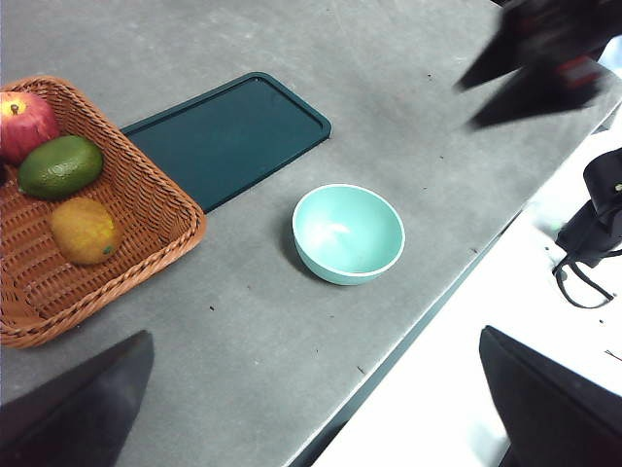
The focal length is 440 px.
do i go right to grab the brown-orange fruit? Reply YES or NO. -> NO
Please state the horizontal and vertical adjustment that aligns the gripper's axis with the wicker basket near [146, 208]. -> 18.0 centimetres to the left, 6.6 centimetres down
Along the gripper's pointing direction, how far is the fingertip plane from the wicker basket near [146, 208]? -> 33.5 centimetres
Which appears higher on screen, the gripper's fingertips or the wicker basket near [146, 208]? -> The wicker basket near [146, 208]
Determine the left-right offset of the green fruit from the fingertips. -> 25.5 centimetres to the left
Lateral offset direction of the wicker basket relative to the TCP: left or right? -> Left
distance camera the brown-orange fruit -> 39.9 centimetres
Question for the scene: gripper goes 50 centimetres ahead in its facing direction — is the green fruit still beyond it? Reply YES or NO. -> NO
